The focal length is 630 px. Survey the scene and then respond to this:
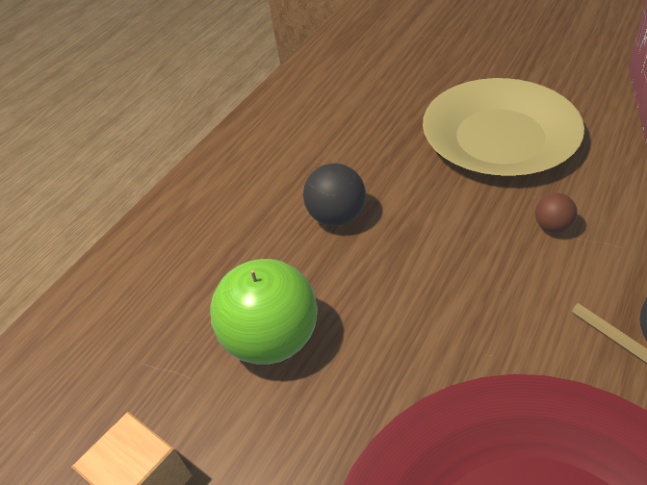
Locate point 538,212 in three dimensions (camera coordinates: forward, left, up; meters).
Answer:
(0.537, -0.186, 0.026)

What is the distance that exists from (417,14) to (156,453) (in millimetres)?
649

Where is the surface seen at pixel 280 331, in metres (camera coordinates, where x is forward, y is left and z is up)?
(0.447, 0.030, -0.062)

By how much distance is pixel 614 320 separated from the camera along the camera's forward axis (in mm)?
482

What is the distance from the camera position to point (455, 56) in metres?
0.755

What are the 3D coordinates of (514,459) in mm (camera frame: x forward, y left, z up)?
(415, -127, -145)

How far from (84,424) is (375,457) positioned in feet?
0.716

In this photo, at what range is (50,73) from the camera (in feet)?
7.159

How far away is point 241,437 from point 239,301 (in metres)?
0.097

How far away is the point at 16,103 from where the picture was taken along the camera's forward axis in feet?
6.816

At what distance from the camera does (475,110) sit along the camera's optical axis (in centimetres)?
67.1

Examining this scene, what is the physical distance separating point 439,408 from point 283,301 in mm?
132

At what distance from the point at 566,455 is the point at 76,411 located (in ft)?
1.159

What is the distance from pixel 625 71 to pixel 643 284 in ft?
1.027

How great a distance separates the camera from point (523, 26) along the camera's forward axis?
0.785m

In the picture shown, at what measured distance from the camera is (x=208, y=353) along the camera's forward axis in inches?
19.92

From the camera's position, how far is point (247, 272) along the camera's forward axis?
46.2cm

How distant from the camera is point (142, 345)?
518 millimetres
